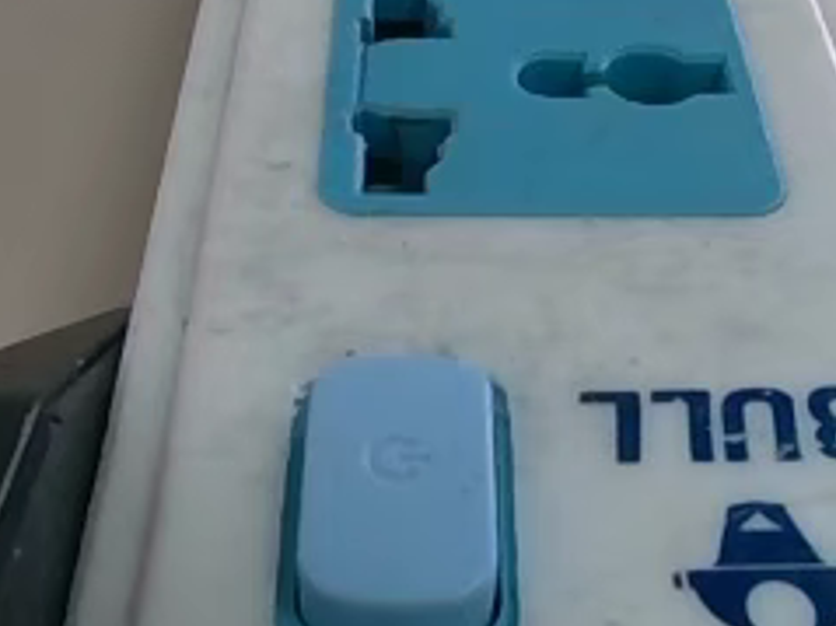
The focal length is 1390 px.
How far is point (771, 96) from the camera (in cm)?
10.3
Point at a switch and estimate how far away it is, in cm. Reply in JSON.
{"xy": [407, 470], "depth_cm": 7.4}
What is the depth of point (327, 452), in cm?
7.4
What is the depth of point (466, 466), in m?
0.074
